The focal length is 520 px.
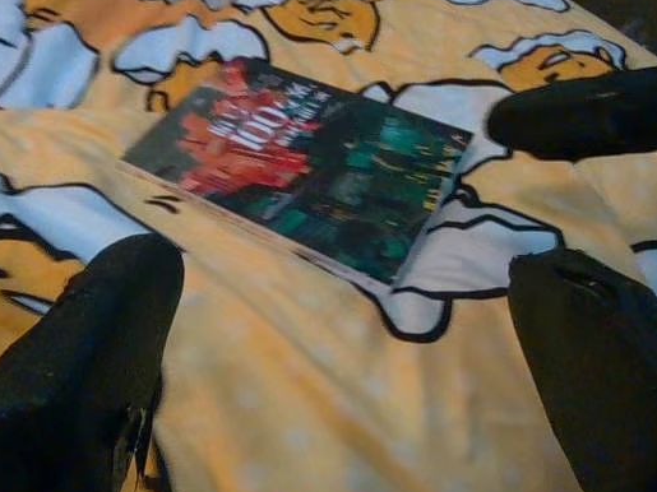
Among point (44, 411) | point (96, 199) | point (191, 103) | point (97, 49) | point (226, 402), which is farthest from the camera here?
point (97, 49)

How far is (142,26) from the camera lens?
1.565 feet

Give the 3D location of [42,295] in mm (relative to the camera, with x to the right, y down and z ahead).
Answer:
(-115, 20, 207)

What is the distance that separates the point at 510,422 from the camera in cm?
25.5

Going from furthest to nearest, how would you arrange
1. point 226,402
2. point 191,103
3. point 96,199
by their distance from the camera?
point 191,103 > point 96,199 > point 226,402

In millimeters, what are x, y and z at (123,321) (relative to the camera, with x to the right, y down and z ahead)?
(-29, 11, 73)

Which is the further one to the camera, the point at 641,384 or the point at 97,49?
the point at 97,49

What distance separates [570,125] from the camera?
0.646 feet

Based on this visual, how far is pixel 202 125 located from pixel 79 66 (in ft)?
0.49

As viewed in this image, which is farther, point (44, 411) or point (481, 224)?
point (481, 224)

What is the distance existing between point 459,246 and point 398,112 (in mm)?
119

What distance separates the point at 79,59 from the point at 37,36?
0.180 ft

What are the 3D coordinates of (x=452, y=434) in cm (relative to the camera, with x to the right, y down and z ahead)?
(5.4, 8.4, 24.0)

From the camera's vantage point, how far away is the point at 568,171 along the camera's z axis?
0.33 metres

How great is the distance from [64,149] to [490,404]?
28.6 cm

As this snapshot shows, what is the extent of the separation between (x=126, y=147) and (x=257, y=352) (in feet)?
0.63

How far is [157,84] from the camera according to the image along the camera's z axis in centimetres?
40.7

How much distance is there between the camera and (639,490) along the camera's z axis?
0.224 feet

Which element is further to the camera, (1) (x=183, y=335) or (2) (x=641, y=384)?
(1) (x=183, y=335)

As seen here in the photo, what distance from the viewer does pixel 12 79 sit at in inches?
15.81

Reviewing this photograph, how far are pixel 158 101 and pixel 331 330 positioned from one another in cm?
24.3

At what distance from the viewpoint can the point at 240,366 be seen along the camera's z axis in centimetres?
22.5

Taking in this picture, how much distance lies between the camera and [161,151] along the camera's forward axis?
1.127 ft
